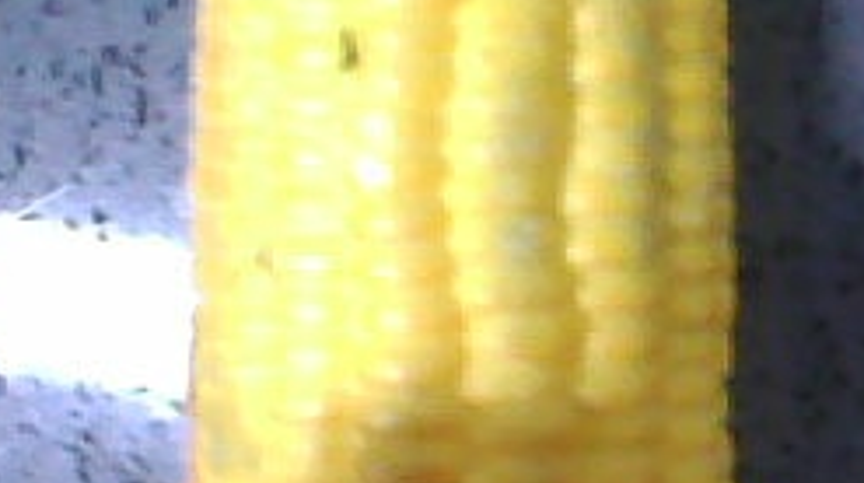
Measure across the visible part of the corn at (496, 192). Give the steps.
True size ≈ 4.3 cm
Edge pixels: (194, 192), (729, 192)
Size in the image = 729 - 194 = 535 px
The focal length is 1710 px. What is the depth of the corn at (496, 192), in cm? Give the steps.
Distance from the camera = focal length × true size / size in the image = 1710 × 4.3 / 535 = 13.7 cm
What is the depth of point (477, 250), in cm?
12.7
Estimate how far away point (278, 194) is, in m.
0.13
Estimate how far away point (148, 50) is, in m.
0.18
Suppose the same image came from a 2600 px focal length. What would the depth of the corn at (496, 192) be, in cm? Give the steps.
Distance from the camera = focal length × true size / size in the image = 2600 × 4.3 / 535 = 20.9 cm
